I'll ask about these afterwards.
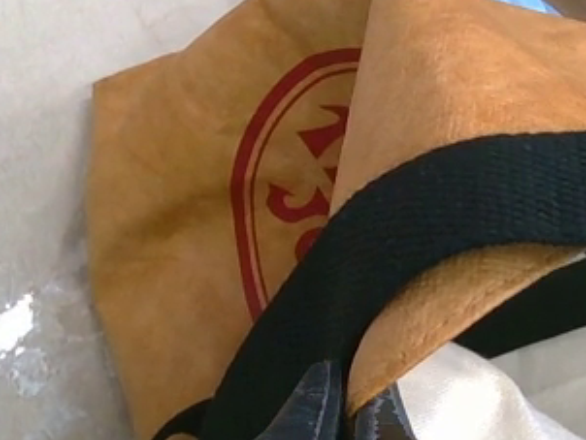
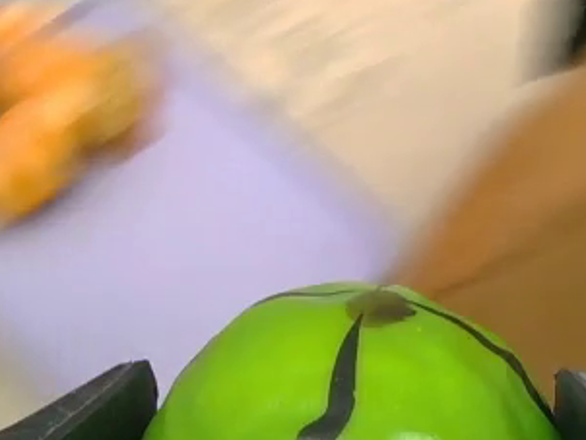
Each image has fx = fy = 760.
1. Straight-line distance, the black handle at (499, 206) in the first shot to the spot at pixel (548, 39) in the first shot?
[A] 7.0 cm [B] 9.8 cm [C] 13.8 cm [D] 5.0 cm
[B] 9.8 cm
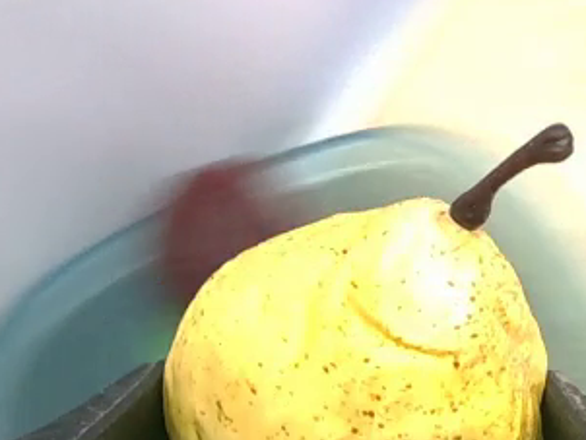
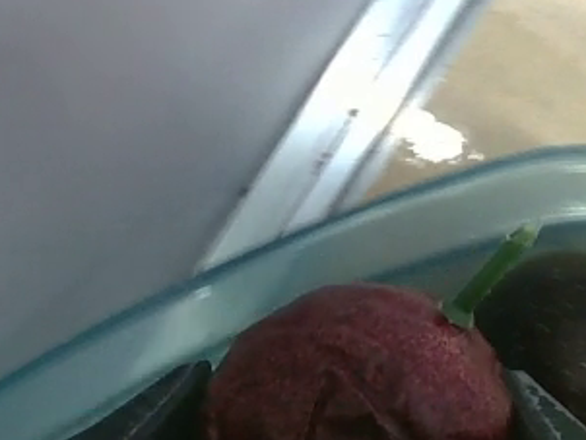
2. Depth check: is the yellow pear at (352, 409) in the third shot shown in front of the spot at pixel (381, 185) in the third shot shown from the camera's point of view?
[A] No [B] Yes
[B] Yes
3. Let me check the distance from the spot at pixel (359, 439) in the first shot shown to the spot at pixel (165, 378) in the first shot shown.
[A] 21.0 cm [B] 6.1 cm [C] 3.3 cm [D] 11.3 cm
[A] 21.0 cm
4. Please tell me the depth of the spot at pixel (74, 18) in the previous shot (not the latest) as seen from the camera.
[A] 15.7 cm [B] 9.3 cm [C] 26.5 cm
[C] 26.5 cm
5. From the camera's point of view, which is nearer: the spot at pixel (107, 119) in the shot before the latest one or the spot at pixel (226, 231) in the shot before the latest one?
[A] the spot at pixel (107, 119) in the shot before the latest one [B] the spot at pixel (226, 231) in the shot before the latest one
[B] the spot at pixel (226, 231) in the shot before the latest one
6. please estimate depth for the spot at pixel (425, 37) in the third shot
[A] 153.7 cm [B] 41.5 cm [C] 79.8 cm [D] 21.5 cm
[B] 41.5 cm
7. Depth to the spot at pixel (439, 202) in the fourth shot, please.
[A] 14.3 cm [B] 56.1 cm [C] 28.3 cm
[A] 14.3 cm
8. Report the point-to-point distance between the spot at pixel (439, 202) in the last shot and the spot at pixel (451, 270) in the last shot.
1.5 cm
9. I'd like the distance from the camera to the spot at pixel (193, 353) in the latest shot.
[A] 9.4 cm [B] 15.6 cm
[B] 15.6 cm
